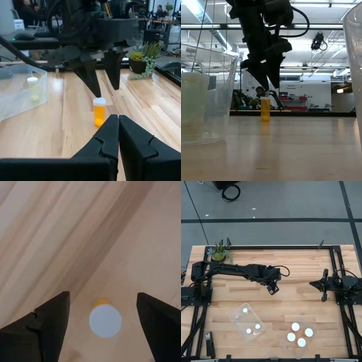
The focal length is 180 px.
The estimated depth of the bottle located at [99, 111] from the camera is 36.5 centimeters.
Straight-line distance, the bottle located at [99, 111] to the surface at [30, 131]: 15.2 centimeters.
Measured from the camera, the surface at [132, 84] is 59.6 centimeters away.
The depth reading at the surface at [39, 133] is 36.7 centimeters.
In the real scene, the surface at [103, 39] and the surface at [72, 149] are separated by 20.6 centimeters, point to point.
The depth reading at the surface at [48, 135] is 36.1 centimeters.
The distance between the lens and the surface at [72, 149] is 32.2 centimeters.
